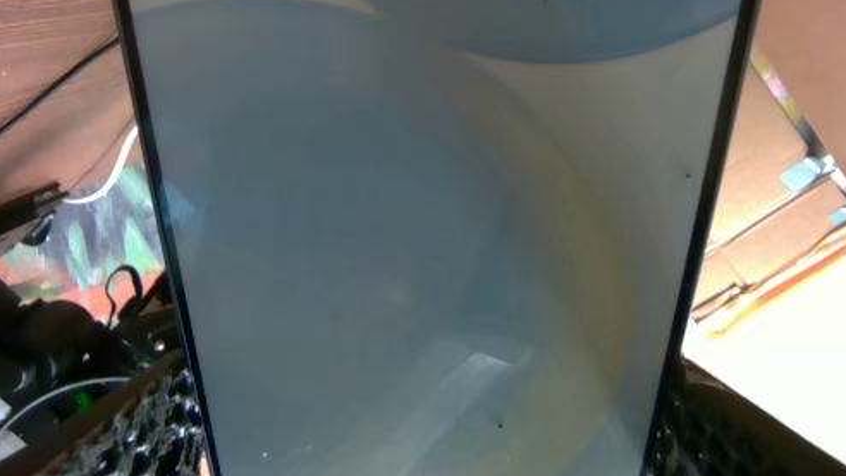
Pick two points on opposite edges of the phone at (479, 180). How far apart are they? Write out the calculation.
True span ~ 7.4 cm
Edge pixels: (150, 180), (717, 180)
Apparent span = 717 - 150 = 567 px
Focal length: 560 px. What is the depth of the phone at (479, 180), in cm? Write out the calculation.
Distance from the camera = focal length * true span / apparent span = 560 * 7.4 / 567 = 7.3 cm
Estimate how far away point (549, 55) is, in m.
0.07
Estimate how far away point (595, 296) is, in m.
0.08
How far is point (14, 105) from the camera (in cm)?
39.1
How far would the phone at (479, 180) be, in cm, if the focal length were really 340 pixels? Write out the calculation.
Distance from the camera = focal length * true span / apparent span = 340 * 7.4 / 567 = 4.4 cm
